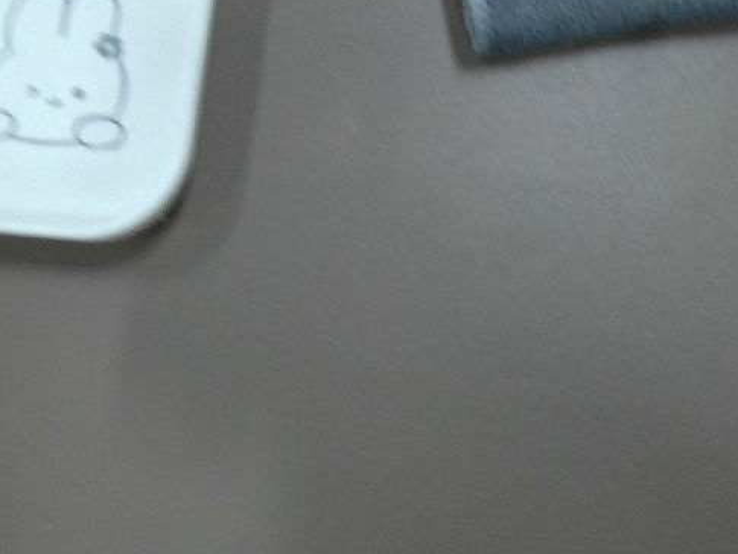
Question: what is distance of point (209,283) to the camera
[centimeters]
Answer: 24.2 centimeters

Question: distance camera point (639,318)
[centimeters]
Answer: 23.0 centimeters

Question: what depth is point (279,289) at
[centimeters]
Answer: 24.0 centimeters

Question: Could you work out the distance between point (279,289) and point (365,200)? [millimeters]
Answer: 43 millimeters

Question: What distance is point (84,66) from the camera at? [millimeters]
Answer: 260 millimeters

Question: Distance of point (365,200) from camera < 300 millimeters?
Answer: yes

